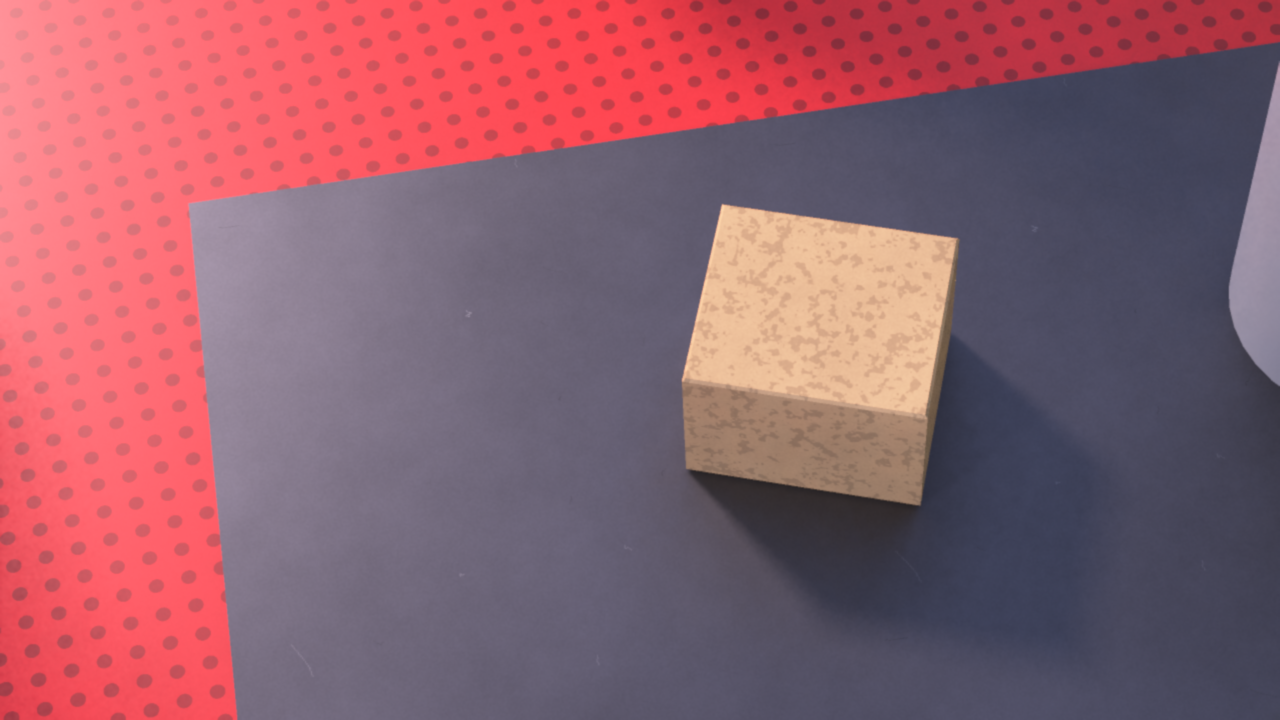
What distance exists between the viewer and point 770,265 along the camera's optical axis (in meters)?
0.843

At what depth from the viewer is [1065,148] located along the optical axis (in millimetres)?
919

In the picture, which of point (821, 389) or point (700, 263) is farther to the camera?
point (700, 263)

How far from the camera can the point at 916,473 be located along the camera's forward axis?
0.842 meters

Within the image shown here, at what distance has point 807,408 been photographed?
0.824 meters

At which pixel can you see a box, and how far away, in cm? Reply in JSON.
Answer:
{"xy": [819, 354], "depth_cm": 82.7}

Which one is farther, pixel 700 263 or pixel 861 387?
pixel 700 263

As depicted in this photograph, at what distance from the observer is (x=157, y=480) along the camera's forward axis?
873mm

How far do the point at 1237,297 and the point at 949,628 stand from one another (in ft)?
0.428

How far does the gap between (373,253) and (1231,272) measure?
0.250m

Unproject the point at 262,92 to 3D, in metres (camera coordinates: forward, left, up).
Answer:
(0.944, 0.115, 0.082)

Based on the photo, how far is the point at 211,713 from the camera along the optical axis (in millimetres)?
834

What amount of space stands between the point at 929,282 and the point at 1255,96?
15.0 centimetres

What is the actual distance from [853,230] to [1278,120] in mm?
119

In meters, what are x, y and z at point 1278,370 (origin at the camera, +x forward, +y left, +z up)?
(0.868, -0.180, -0.003)

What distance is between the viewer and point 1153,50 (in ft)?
3.084

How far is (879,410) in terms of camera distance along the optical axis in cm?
81.8

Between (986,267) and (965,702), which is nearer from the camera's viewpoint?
(965,702)
